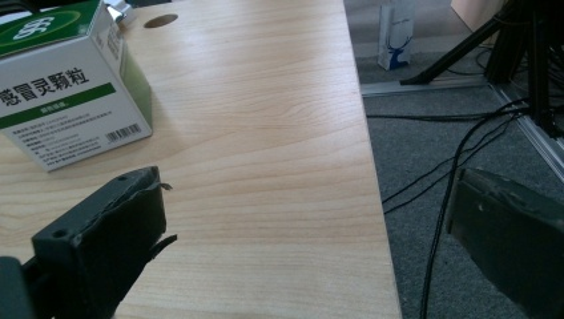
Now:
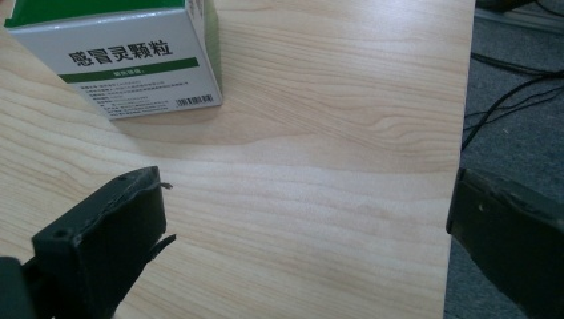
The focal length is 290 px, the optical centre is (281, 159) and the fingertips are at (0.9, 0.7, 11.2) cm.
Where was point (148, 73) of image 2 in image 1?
[72, 106]
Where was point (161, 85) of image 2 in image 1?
[88, 118]
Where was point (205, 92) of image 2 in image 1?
[130, 121]
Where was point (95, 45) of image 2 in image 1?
[19, 81]
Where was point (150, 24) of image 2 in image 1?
[62, 53]
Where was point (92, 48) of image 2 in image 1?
[17, 84]
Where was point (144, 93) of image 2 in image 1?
[74, 130]
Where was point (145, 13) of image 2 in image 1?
[55, 44]
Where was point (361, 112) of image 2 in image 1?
[273, 108]
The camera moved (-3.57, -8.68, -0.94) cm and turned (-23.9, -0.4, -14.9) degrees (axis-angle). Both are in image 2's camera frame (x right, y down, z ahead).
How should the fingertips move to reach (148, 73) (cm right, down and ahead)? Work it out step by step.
Match in image 1: (72, 106)
Lens distortion: small
With the camera's turn undone = (72, 106) rotated by (23.9, 0.4, 14.9) degrees = (69, -107)
Shift in y = -107 - 73 = -180 px
Pixels from centre = -107 - 159 = -266 px
Depth = (focal length * move down - pixels from centre * move ahead) / shift = (290 * (-8.68) - (-266) * (-0.94)) / (-180) = (-2517.2 - 250.04) / (-180) = -2767.24 / (-180) = 15.4 cm
Right of the camera = (x - centre x) * depth / focal length = (148 - 281) * 15.4 / 290 = -7.1 cm
Down from the camera = (y - centre y) * depth / focal length = (73 - 159) * 15.4 / 290 = -4.6 cm
Offset = (right, down, depth) - fingertips = (-7.1, -4.6, 15.4) - (0.9, 0.7, 11.2) = (-8.0, -5.3, 4.2) cm
Between the fingers? no
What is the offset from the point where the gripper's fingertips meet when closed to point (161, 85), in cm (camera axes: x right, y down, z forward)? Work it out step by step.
Match in image 1: (88, 118)
Lens distortion: small
With the camera's turn undone = (88, 118) rotated by (23.9, 0.4, 14.9) degrees = (89, -83)
Shift in y = -83 - 85 = -168 px
Pixels from centre = -83 - 159 = -242 px
Depth = (focal length * move down - pixels from centre * move ahead) / shift = (290 * (-8.68) - (-242) * (-0.94)) / (-168) = (-2517.2 - 227.48) / (-168) = -2744.68 / (-168) = 16.3 cm
Right of the camera = (x - centre x) * depth / focal length = (161 - 281) * 16.3 / 290 = -6.7 cm
Down from the camera = (y - centre y) * depth / focal length = (85 - 159) * 16.3 / 290 = -4.2 cm
Offset = (right, down, depth) - fingertips = (-6.7, -4.2, 16.3) - (0.9, 0.7, 11.2) = (-7.6, -4.9, 5.1) cm
Between the fingers? no
